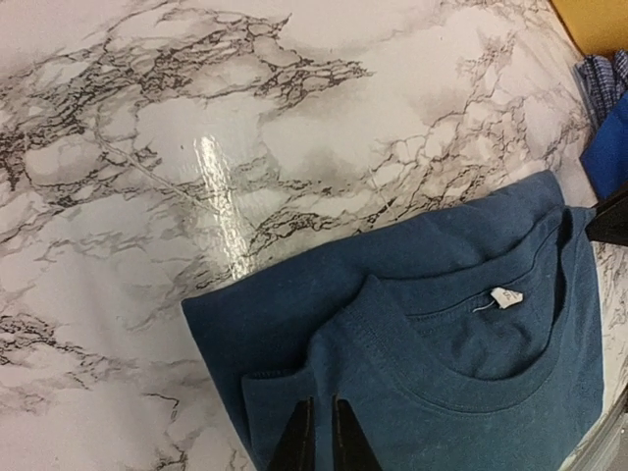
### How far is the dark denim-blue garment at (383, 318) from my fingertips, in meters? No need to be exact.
0.05 meters in a straight line.

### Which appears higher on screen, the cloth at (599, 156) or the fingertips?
In the image, the cloth at (599, 156) appears higher than the fingertips.

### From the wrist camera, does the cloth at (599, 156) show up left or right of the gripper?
The answer is right.

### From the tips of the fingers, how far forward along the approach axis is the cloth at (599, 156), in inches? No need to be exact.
That'd be 8 inches.

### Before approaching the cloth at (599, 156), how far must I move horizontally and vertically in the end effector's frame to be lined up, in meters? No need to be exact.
It's 0.28 meters to the right and 0.06 meters up.

